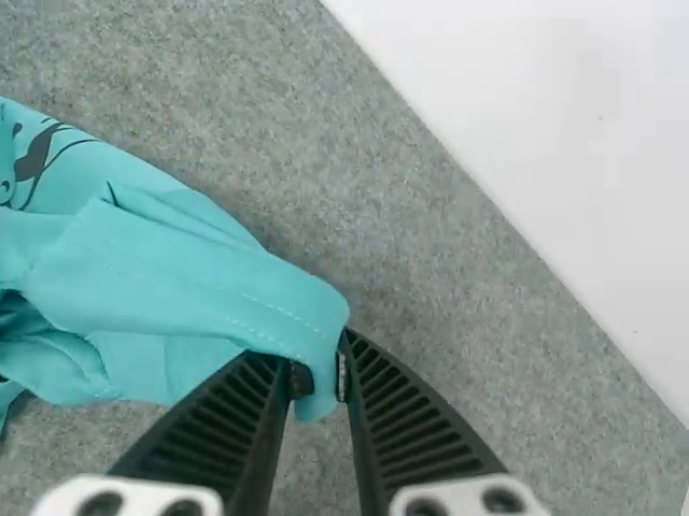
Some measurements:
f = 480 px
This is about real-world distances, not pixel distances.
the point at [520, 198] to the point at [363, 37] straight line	20.0 cm
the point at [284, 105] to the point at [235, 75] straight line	4.1 cm
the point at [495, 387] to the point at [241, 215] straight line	26.3 cm
